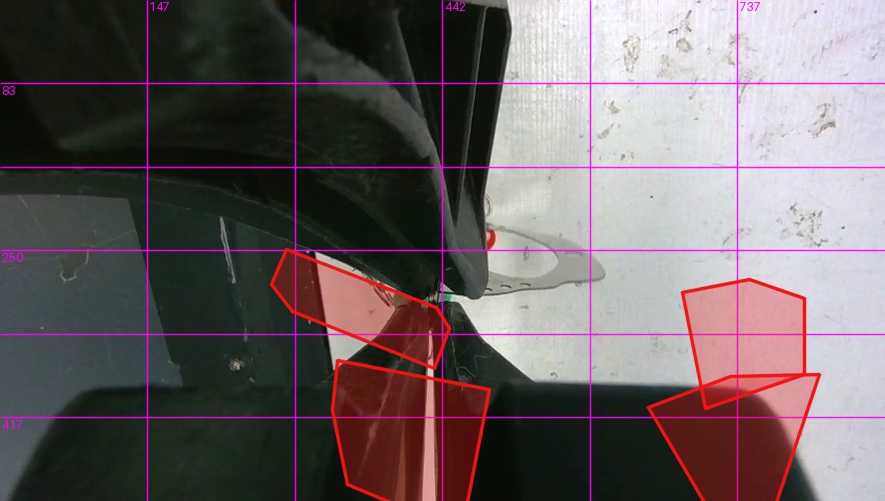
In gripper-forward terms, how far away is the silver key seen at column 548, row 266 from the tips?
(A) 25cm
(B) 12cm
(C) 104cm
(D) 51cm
B
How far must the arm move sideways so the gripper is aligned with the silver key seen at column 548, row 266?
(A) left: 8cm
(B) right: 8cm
B
